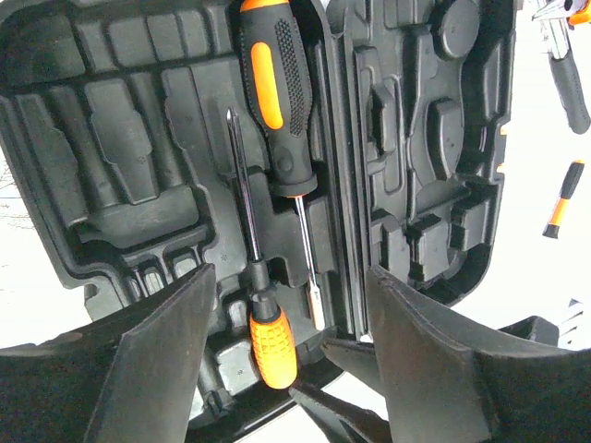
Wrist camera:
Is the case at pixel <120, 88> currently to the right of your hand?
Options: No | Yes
No
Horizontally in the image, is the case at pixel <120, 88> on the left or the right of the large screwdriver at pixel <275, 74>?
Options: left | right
left
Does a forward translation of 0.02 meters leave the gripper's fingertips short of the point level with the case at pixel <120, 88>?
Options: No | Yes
Yes
